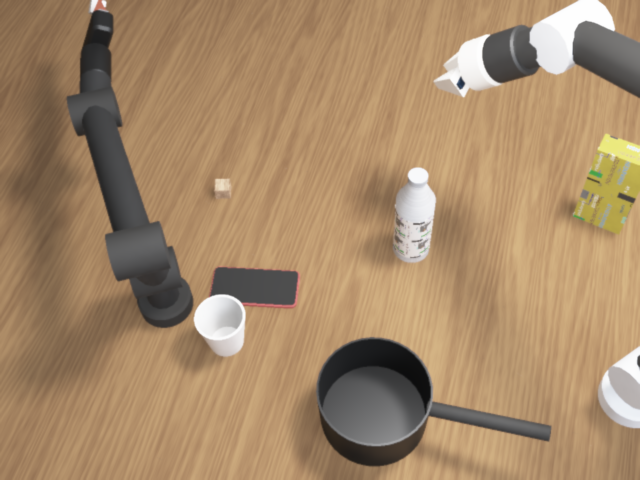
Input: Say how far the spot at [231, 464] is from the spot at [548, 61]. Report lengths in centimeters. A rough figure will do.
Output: 74 cm.
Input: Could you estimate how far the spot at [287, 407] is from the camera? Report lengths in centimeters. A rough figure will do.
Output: 128 cm.
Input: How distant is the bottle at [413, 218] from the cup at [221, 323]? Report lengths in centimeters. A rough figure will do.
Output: 36 cm.
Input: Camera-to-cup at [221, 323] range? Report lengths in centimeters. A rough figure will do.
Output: 135 cm.
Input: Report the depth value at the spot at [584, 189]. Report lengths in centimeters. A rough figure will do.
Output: 139 cm.
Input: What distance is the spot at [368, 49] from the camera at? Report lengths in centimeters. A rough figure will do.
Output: 172 cm.
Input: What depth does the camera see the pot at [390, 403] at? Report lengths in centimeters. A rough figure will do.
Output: 127 cm.
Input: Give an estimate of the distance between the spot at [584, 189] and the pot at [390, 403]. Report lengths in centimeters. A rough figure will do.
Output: 50 cm.
